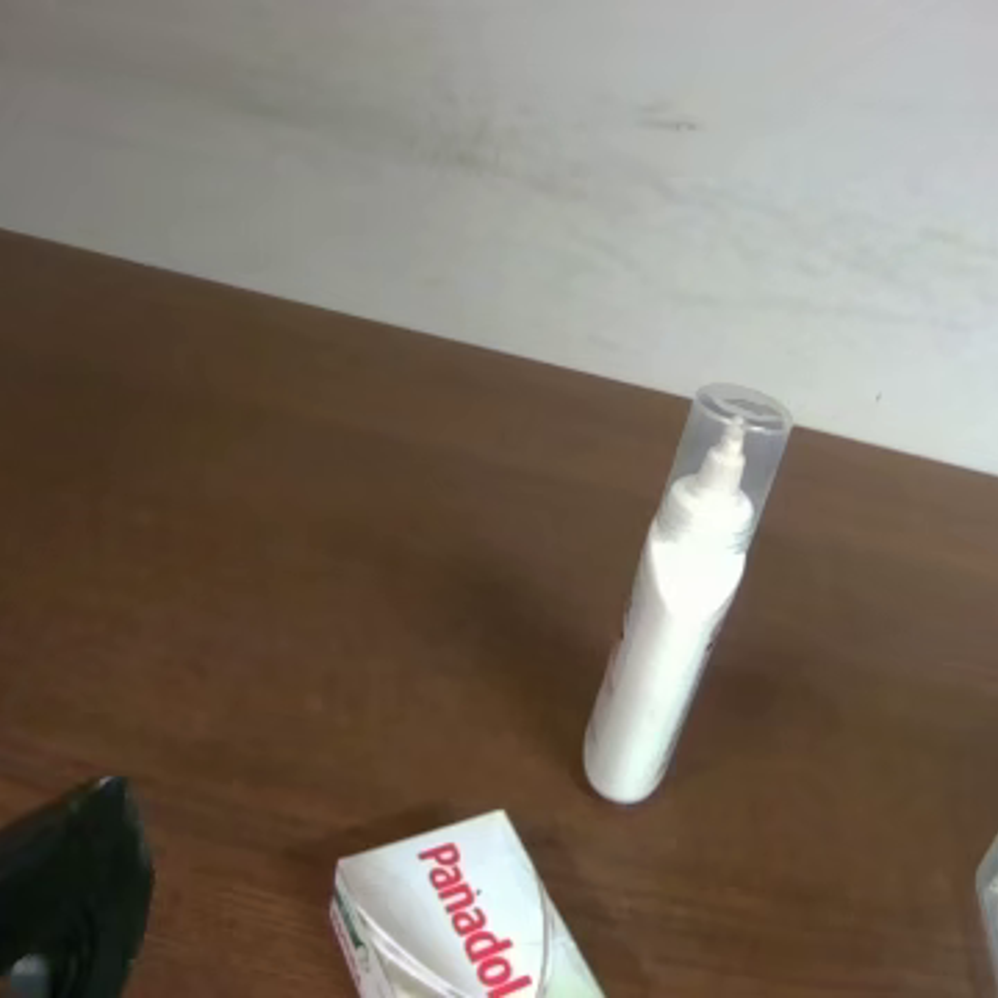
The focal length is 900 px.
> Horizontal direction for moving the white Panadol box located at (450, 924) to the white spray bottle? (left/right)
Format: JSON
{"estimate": "right"}
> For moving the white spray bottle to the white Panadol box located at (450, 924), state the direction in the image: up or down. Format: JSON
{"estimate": "down"}
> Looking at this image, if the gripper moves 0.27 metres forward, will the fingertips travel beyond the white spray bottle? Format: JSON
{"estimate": true}
